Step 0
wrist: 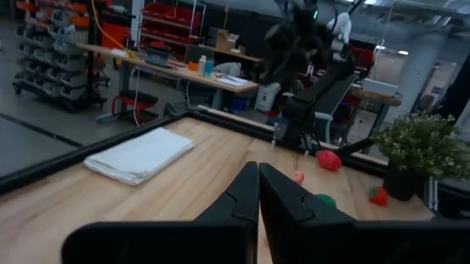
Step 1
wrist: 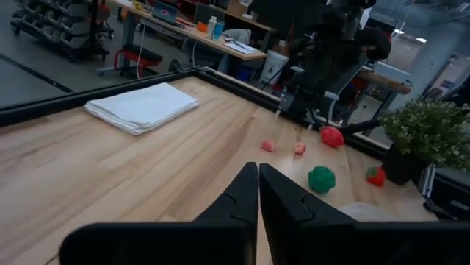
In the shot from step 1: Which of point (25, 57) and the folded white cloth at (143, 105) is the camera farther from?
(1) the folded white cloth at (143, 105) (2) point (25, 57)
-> 2
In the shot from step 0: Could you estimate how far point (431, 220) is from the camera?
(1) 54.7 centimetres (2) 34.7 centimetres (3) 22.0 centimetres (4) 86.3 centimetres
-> 1
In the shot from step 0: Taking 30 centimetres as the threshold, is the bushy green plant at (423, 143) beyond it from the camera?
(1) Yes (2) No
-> 1
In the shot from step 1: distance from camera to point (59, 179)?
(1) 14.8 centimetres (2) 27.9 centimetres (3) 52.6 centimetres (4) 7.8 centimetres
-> 2
